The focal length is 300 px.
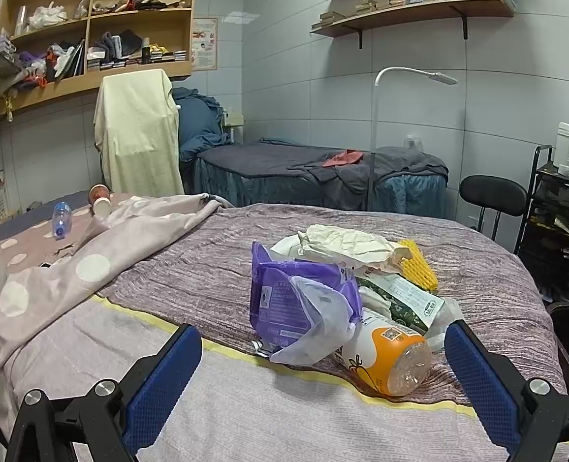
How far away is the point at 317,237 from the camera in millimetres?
340

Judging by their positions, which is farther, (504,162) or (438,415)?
(504,162)

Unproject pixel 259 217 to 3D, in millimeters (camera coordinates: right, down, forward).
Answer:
(-59, -31, 710)

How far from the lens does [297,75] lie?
6.980ft

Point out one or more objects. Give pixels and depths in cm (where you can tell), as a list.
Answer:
- small clear bottle (61, 218)
- purple packet (289, 298): 23.8 cm
- green-and-white carton (401, 300): 29.7 cm
- orange-labelled plastic bottle (388, 361): 20.8 cm
- yellow foam net (419, 265)
- crumpled paper bag (347, 244): 33.5 cm

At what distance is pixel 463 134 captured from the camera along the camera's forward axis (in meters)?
1.182

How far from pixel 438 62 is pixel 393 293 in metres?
1.394

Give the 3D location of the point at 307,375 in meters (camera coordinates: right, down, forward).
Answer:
(0.018, 0.128, 0.247)

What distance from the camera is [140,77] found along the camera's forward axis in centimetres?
143.1

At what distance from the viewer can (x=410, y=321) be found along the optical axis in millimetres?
288

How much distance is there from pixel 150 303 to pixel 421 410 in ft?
1.190

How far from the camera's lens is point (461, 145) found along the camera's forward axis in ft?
3.956

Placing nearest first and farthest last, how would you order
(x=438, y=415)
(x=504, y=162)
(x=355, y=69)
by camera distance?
(x=438, y=415), (x=504, y=162), (x=355, y=69)

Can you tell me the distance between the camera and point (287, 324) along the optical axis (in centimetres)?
23.6

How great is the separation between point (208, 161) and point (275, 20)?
145.6 centimetres

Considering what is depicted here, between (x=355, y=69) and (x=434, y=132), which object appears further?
(x=355, y=69)

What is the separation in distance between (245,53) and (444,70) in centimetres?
222.8

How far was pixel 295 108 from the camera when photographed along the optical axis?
88.00 inches
